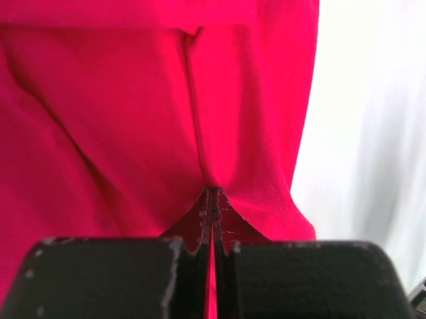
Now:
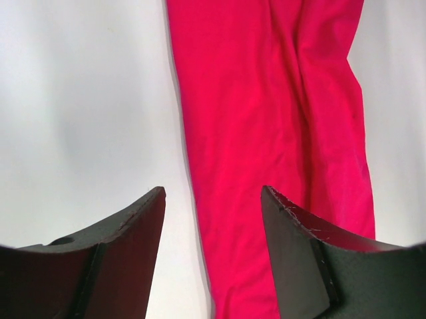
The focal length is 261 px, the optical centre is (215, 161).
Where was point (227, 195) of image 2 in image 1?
out of view
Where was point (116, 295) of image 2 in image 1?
on the gripper
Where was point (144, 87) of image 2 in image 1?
out of view
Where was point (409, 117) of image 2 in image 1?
[364, 198]
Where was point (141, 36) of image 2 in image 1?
out of view
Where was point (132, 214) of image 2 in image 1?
on the gripper
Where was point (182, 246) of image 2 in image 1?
out of view
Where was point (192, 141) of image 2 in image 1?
out of view
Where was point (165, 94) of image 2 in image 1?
out of view
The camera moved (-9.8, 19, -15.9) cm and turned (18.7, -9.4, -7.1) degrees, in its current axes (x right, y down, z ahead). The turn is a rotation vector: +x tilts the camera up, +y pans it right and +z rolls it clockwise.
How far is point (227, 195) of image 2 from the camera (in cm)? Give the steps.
In image 1: out of view, so can't triangulate
Depth by eye ≈ 27.3 cm
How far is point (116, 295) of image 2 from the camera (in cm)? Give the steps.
In image 1: it moves with the camera, so can't triangulate
Depth by eye ≈ 7.8 cm
